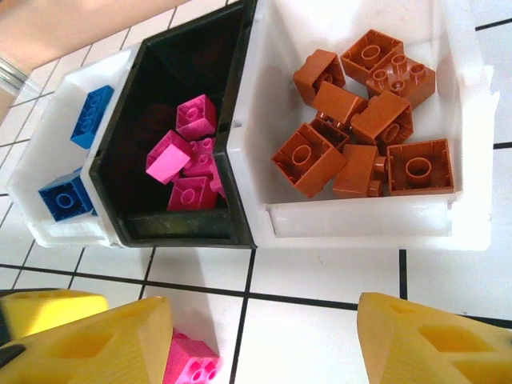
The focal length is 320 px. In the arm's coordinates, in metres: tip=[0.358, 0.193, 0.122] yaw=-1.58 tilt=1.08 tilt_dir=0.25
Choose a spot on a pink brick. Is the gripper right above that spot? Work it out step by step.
Pink brick: pixel (196, 118)
Where the gripper would land: (349, 347)
Gap right in the image ~ -0.100 m
Gap up in the image ~ 0.194 m
Image right, in the arm's axes = (cos(yaw), sin(yaw)) = (cos(-1.58), sin(-1.58)) = (-0.009, -1.000)
Image up, in the arm's axes = (-sin(yaw), cos(yaw)) = (1.000, -0.009)
Move = gap right * image right + gap up * image up = -0.100 * (-0.009, -1.000) + 0.194 * (1.000, -0.009) = (0.195, 0.098) m
Goal = tip + move = (0.358, 0.193) + (0.195, 0.098) = (0.553, 0.291) m
Distance to move = sqrt(0.195**2 + 0.098**2) = 0.218 m
Lined up (within 0.02 m)? 0.218 >= 0.02, so no
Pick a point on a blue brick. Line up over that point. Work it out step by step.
Blue brick: pixel (97, 100)
Where the gripper would land: (349, 347)
Gap right in the image ~ -0.212 m
Gap up in the image ~ 0.245 m
Image right, in the arm's axes = (cos(yaw), sin(yaw)) = (cos(-1.58), sin(-1.58)) = (-0.009, -1.000)
Image up, in the arm's axes = (-sin(yaw), cos(yaw)) = (1.000, -0.009)
Move = gap right * image right + gap up * image up = -0.212 * (-0.009, -1.000) + 0.245 * (1.000, -0.009) = (0.247, 0.210) m
Goal = tip + move = (0.358, 0.193) + (0.247, 0.210) = (0.605, 0.403) m
Distance to move = sqrt(0.247**2 + 0.210**2) = 0.324 m
Lined up already (within 0.02 m)? 0.324 >= 0.02, so no
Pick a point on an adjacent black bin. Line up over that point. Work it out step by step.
Adjacent black bin: pixel (194, 59)
Where the gripper would land: (349, 347)
Gap right in the image ~ -0.086 m
Gap up in the image ~ 0.236 m
Image right, in the arm's axes = (cos(yaw), sin(yaw)) = (cos(-1.58), sin(-1.58)) = (-0.009, -1.000)
Image up, in the arm's axes = (-sin(yaw), cos(yaw)) = (1.000, -0.009)
Move = gap right * image right + gap up * image up = -0.086 * (-0.009, -1.000) + 0.236 * (1.000, -0.009) = (0.237, 0.084) m
Goal = tip + move = (0.358, 0.193) + (0.237, 0.084) = (0.595, 0.277) m
Distance to move = sqrt(0.237**2 + 0.084**2) = 0.251 m
Lined up already (within 0.02 m)? 0.251 >= 0.02, so no
